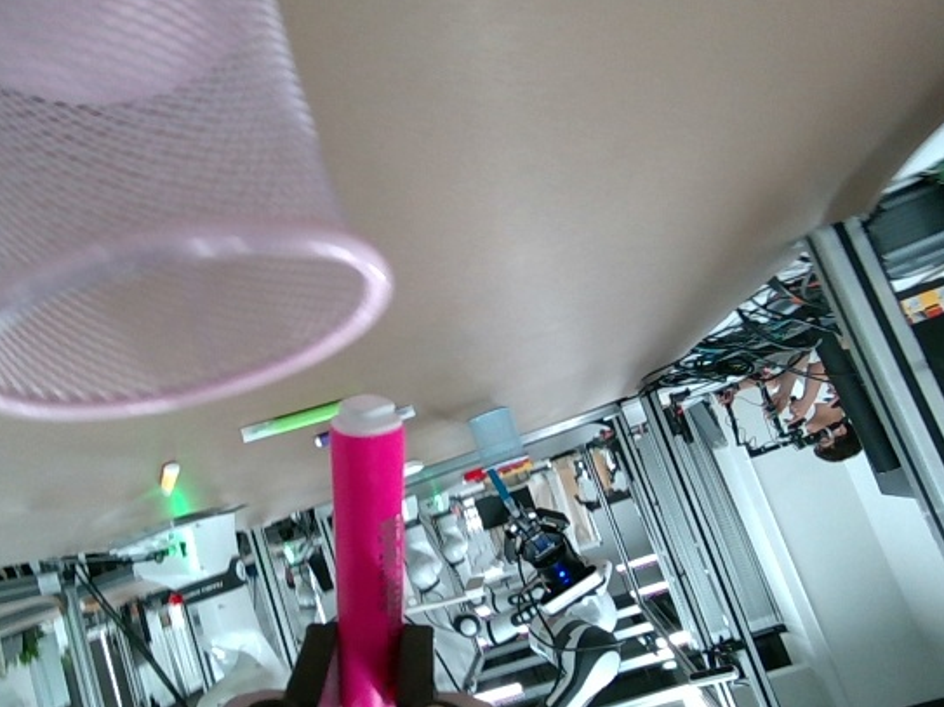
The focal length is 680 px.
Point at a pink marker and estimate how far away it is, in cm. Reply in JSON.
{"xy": [367, 435], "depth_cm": 13.4}
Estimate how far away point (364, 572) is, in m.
0.142
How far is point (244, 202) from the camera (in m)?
0.118
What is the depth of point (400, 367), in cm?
66.5
